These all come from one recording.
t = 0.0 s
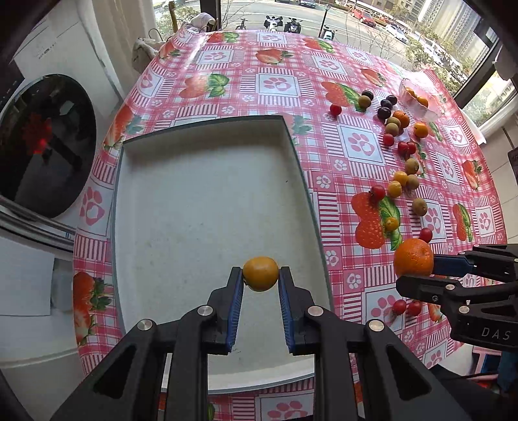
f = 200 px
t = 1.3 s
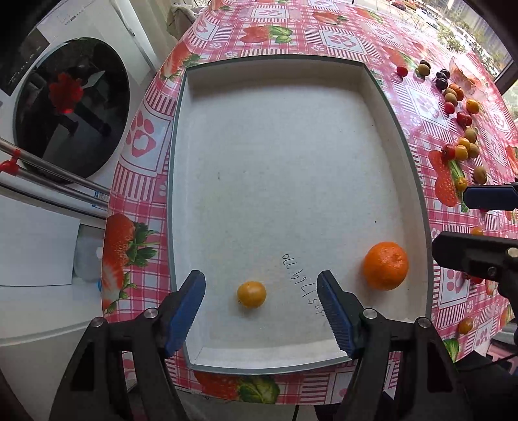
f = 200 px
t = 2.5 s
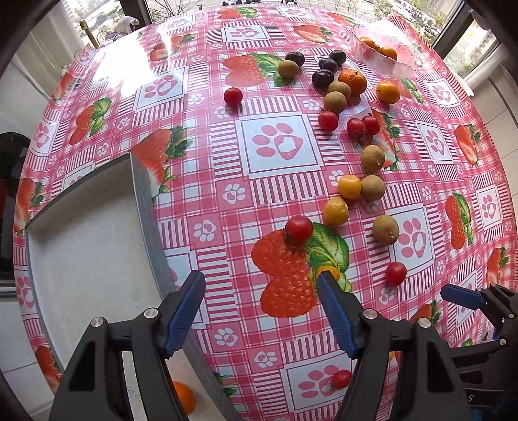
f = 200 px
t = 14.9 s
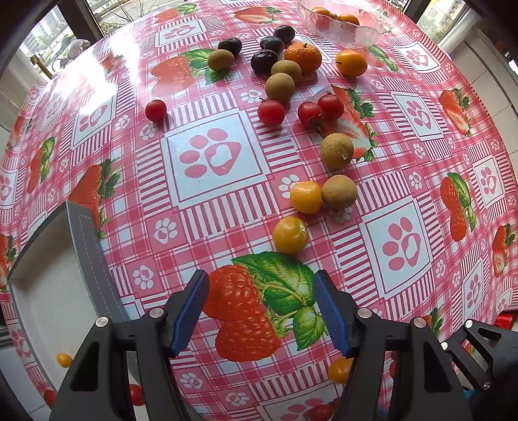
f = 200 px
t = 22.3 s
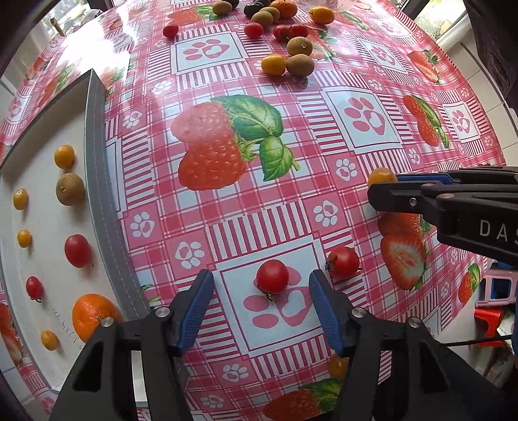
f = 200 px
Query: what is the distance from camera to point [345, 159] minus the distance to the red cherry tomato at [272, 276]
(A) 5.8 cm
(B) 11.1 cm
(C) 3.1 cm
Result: (C) 3.1 cm
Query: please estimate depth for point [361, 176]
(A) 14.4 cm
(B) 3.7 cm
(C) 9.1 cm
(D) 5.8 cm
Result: (A) 14.4 cm
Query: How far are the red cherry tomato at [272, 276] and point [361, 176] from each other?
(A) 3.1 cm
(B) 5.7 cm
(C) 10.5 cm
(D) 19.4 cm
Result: (C) 10.5 cm
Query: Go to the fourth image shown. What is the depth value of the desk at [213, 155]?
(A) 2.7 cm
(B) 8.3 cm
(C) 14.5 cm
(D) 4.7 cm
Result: (C) 14.5 cm
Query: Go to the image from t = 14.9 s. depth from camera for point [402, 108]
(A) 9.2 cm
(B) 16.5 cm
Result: (B) 16.5 cm
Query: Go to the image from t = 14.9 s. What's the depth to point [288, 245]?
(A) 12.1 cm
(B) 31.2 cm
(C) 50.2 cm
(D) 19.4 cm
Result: (A) 12.1 cm
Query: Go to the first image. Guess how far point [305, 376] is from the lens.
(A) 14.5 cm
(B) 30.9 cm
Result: (A) 14.5 cm
